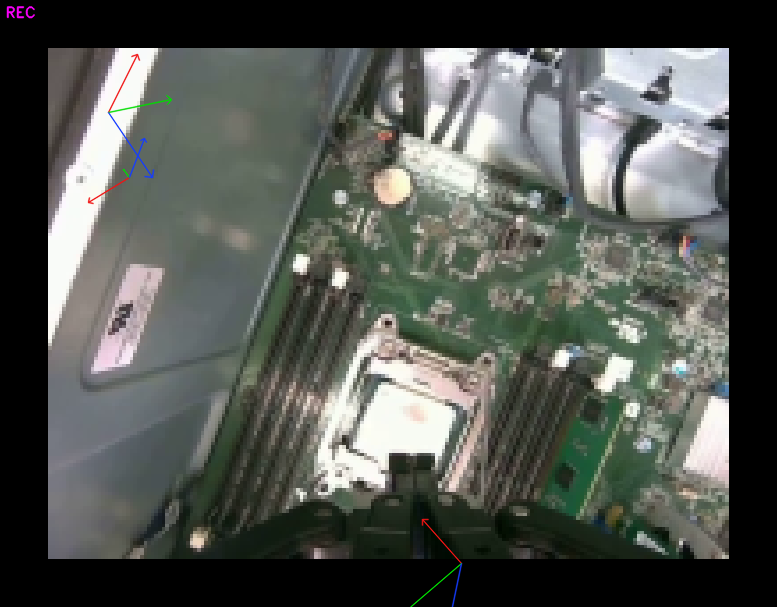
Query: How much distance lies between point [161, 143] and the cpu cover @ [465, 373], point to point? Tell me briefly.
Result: They're about 0.167 m apart.
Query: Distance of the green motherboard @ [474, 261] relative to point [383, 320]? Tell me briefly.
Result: Just about 0.056 m.
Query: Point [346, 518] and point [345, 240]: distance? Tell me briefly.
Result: It's about 0.145 m.
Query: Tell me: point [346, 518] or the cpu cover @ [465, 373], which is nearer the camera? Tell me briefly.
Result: Point [346, 518] is closest.
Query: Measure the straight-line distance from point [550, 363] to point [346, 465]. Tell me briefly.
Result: Around 0.115 m.
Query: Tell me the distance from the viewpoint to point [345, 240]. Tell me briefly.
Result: I'd estimate 0.222 m.
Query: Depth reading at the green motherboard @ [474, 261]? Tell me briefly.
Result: Looks like 0.221 m.
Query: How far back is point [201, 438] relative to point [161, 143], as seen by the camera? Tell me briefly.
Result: About 0.122 m.
